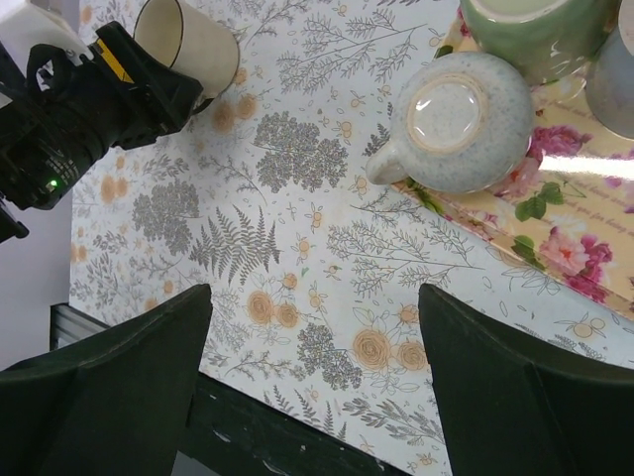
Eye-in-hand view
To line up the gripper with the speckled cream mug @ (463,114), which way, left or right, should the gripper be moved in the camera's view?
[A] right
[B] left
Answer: A
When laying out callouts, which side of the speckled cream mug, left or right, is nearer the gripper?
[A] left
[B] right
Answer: A
